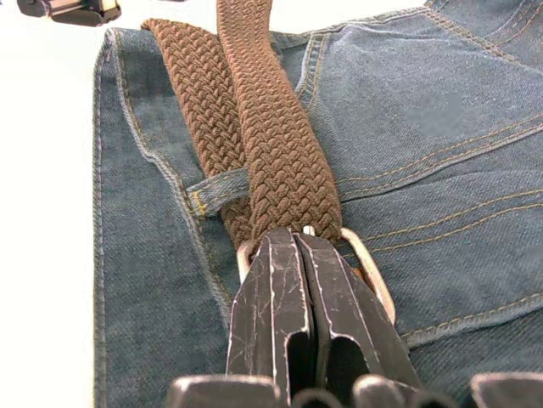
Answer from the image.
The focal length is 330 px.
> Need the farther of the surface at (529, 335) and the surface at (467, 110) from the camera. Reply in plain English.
The surface at (467, 110) is further away.
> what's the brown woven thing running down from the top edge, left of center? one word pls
Belt
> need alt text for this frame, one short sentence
A dark, scuffed gripper at the buckle of a brown braided belt on blue denim.
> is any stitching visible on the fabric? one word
Yes
